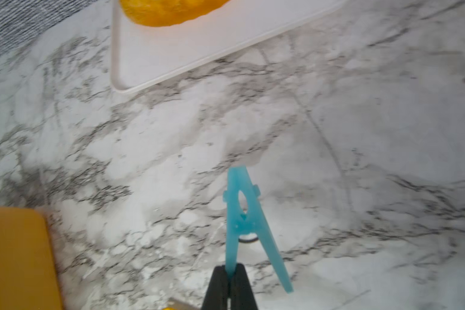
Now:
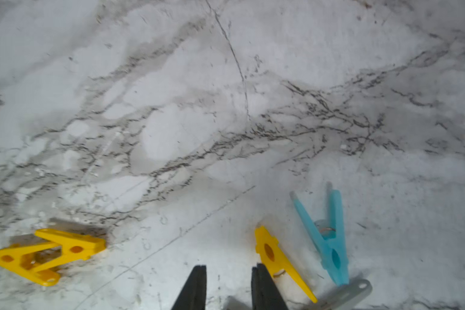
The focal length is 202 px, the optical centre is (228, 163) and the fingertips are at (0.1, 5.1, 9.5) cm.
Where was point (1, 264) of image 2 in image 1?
out of view
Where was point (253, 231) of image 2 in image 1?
out of view
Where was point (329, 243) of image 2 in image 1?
out of view
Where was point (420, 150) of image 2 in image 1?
out of view
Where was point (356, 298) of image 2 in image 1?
out of view
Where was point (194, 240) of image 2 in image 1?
out of view
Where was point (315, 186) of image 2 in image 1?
[449, 300]
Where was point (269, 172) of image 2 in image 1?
[385, 277]
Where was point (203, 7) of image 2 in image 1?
[293, 104]
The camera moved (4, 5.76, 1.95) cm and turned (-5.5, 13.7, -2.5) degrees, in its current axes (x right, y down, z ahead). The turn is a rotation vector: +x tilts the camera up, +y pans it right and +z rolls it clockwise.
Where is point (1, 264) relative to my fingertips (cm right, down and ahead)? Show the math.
Same point in image 1: out of view, so can't triangulate
Depth ≈ 15.6 cm
Right of the camera ≈ -17.6 cm
Down from the camera ≈ 7.3 cm
Offset = (right, down, depth) - fingertips = (-17.6, 7.3, 15.6) - (0.1, 5.1, 9.5) = (-17.7, 2.2, 6.1) cm
If I closed now, would that point be between the fingertips? no
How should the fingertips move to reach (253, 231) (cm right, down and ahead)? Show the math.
Same point in image 1: out of view, so can't triangulate
Depth ≈ 14.9 cm
Right of the camera ≈ 1.9 cm
Down from the camera ≈ 4.7 cm
Offset = (right, down, depth) - fingertips = (1.9, 4.7, 14.9) - (0.1, 5.1, 9.5) = (1.8, -0.4, 5.4) cm
If I closed now, would that point be between the fingertips? no
